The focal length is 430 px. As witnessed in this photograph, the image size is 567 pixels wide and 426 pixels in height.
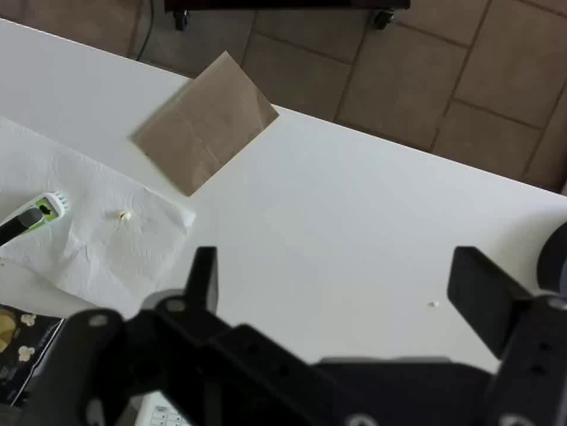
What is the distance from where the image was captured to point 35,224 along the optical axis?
1.740 ft

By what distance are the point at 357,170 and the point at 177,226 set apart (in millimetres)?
254

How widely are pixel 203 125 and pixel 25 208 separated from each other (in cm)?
24.8

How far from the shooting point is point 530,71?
145.8cm

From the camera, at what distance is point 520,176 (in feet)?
5.01

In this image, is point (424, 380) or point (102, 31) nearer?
point (424, 380)

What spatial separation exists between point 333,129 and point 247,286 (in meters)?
0.25

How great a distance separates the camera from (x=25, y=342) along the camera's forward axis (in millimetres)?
558

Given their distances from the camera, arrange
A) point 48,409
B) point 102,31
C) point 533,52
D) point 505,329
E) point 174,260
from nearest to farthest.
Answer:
point 48,409, point 505,329, point 174,260, point 102,31, point 533,52

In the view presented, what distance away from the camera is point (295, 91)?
4.595ft

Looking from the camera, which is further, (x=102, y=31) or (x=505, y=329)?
(x=102, y=31)

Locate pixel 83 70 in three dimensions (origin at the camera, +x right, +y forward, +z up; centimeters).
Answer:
(-25.2, 52.9, 18.0)

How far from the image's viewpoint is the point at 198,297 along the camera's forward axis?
0.12 m

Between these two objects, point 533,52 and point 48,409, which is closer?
point 48,409

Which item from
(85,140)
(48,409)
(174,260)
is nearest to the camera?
(48,409)

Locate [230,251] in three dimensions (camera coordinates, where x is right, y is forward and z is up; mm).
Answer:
(-74, 599, -54)

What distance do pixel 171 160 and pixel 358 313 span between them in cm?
34.1

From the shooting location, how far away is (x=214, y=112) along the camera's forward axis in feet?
1.83

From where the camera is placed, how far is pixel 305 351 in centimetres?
64.0

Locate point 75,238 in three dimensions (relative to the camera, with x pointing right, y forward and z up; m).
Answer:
(-0.283, 0.570, -0.035)

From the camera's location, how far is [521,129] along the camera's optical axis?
4.903ft

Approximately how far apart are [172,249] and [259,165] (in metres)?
0.17

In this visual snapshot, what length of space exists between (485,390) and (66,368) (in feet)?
0.28
